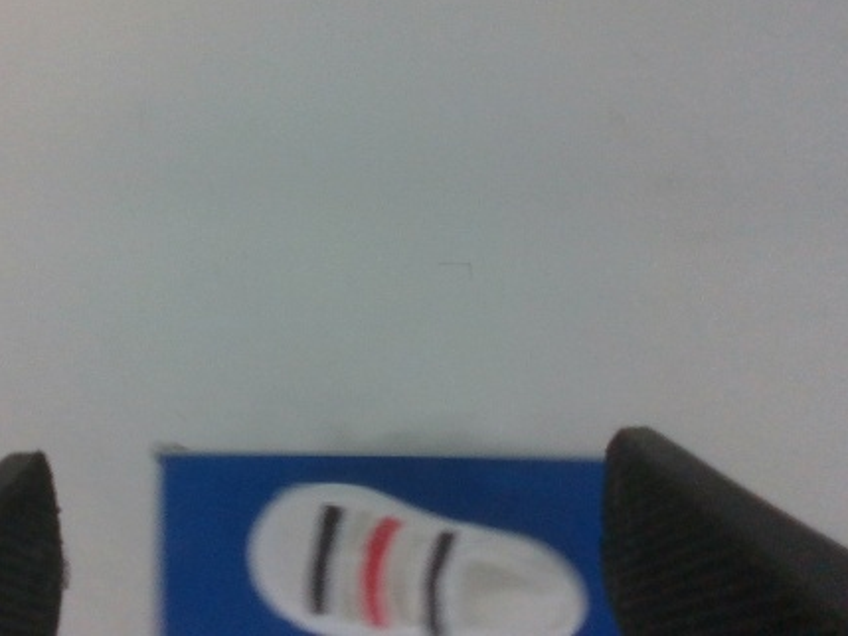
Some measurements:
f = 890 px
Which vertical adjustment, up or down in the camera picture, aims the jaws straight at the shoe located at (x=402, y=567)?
down

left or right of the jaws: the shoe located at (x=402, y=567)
right

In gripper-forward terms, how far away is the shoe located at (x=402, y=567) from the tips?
roughly 187 mm

